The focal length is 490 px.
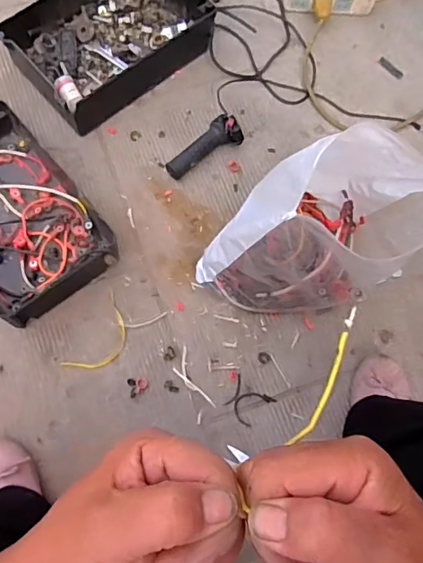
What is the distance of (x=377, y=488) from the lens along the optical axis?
0.199m

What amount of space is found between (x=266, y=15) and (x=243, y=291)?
573 millimetres

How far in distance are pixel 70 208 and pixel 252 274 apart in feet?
1.100

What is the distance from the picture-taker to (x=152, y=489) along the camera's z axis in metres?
0.189

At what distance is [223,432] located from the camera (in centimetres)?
74.5

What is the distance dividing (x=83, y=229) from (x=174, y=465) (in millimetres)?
655

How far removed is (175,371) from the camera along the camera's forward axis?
2.512 ft

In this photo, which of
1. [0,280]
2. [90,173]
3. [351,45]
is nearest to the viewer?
[0,280]

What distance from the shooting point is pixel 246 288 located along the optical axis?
76.7 cm

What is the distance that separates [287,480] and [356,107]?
34.60 inches

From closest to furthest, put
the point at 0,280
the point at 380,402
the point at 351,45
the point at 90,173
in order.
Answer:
the point at 380,402
the point at 0,280
the point at 90,173
the point at 351,45

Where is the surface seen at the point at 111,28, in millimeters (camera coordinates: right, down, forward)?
(-187, -466, 941)

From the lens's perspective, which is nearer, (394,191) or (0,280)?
(394,191)

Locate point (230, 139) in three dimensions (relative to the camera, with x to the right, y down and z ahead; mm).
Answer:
(32, -244, 873)

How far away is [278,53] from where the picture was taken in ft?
3.212

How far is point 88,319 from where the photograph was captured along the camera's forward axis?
2.566ft

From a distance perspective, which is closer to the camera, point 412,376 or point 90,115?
point 412,376

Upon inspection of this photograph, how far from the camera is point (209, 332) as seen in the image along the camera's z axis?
79.1 centimetres

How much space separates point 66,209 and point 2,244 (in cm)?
12.1

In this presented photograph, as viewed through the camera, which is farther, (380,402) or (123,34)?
(123,34)

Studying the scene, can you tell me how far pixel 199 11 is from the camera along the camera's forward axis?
91.8 cm

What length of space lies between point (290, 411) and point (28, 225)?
20.58 inches

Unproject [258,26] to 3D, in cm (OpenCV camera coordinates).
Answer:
(8.8, -48.7, 98.8)
